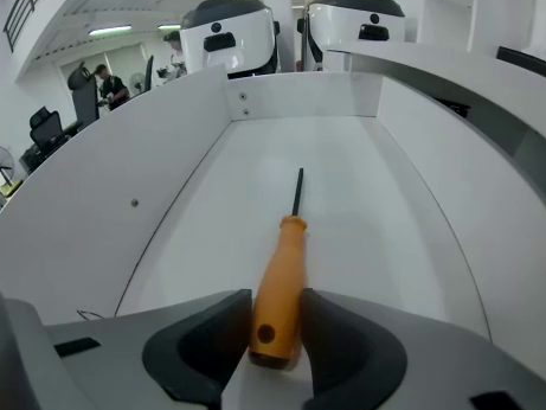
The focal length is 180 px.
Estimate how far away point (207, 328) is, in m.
0.06
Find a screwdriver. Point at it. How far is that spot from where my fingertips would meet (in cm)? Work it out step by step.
Where the fingertips would meet: at (268, 285), depth: about 10.7 cm
Screwdriver: at (277, 302), depth: about 9.8 cm
Ahead = object depth - fingertip depth = 9.8 - 10.7 = -0.9 cm
Right of the fingertips: about 0.6 cm
Down from the fingertips: about 0.7 cm
Total distance = sqrt(ahead^2 + right^2 + down^2) = sqrt((-0.9)^2 + 0.6^2 + 0.7^2) = 1.3 cm
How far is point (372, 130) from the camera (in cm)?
27.2
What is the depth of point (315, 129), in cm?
28.9
